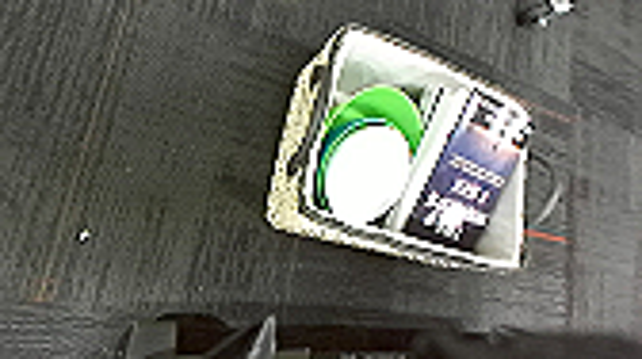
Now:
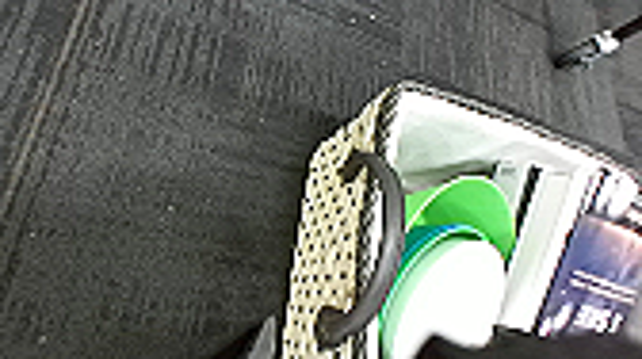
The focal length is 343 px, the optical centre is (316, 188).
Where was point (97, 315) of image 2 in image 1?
[159, 160]
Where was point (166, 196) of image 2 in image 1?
[198, 93]
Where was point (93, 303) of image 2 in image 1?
[156, 153]
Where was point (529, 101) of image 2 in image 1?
[486, 51]
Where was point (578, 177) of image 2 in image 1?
[462, 92]
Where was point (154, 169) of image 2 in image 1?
[190, 75]
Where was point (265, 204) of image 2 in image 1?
[262, 106]
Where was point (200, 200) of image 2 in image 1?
[219, 98]
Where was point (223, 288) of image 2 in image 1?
[233, 156]
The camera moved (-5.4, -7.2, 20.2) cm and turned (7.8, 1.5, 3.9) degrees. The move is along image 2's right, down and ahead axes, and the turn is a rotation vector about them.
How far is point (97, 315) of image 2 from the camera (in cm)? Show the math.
In image 1: (159, 160)
Lens distortion: small
With the camera's turn undone = (159, 160) rotated by (-7.8, -1.5, -3.9) degrees = (148, 218)
Disparity in y = 218 - 315 = -97 px
Pixels from centre = 218 - 188 = 30 px
Depth = (focal length * move down - pixels from centre * move ahead) / disparity = (343 * (-7.2) - 30 * 20.2) / (-97) = (-2469.6 - 606) / (-97) = -3075.6 / (-97) = 31.7 cm
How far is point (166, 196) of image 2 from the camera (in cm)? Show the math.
In image 1: (198, 93)
Lens distortion: small
With the camera's turn undone = (198, 93) rotated by (-7.8, -1.5, -3.9) degrees = (187, 149)
Disparity in y = 149 - 196 = -47 px
Pixels from centre = 149 - 188 = -39 px
Depth = (focal length * move down - pixels from centre * move ahead) / disparity = (343 * (-7.2) - (-39) * 20.2) / (-47) = (-2469.6 - (-787.8)) / (-47) = -1681.8 / (-47) = 35.8 cm
